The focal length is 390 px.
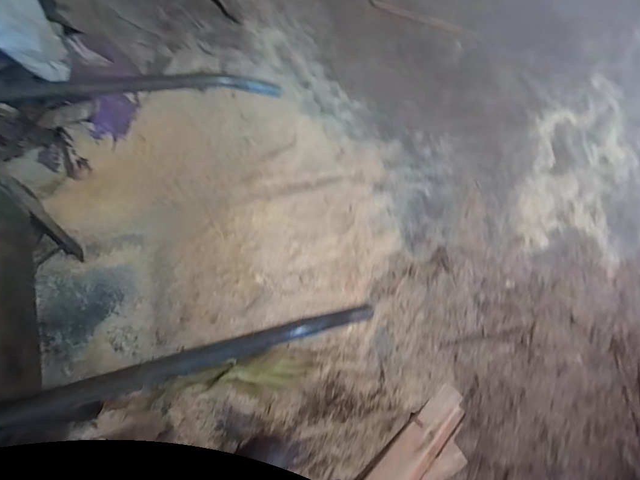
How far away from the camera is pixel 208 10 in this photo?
5.689ft

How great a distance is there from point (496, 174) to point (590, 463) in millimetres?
978

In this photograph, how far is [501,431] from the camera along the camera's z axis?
3.871 feet

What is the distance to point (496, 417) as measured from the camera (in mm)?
1193

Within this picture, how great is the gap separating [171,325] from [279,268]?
0.391 meters

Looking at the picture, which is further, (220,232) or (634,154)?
(634,154)

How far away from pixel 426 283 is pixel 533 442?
1.792ft

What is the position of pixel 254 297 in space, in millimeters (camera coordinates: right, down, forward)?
(-217, 187, 1251)

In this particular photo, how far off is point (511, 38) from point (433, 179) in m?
0.841

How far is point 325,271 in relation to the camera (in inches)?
52.26

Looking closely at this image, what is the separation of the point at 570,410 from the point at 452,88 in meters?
1.251

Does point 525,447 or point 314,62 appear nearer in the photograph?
point 525,447

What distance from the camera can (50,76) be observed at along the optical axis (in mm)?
1041

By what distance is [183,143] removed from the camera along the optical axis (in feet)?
4.834

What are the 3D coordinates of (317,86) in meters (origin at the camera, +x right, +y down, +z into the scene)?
(-0.011, -0.639, 1.603)

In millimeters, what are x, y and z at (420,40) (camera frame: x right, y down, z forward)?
(434, -865, 1690)

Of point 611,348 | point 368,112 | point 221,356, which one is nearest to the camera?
point 221,356

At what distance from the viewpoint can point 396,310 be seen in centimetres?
129.4

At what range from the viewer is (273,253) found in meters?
1.318

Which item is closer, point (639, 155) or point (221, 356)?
point (221, 356)

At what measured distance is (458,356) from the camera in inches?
49.31

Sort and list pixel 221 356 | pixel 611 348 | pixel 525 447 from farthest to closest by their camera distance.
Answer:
pixel 611 348 → pixel 525 447 → pixel 221 356

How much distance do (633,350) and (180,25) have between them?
2.146m
